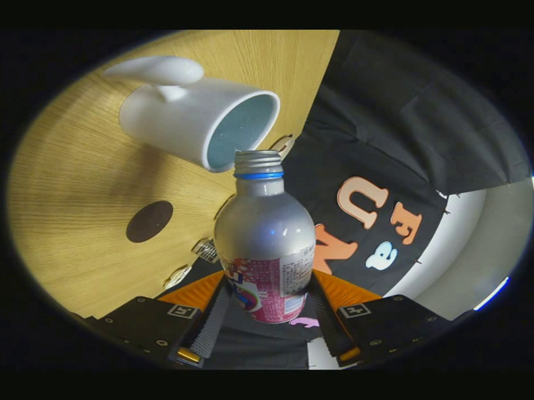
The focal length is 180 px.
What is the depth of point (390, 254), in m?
0.809
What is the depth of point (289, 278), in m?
0.106
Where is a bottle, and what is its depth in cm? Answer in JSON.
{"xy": [265, 245], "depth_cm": 9.5}
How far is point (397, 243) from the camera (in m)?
0.804
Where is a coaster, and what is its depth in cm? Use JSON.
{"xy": [149, 221], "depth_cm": 27.3}
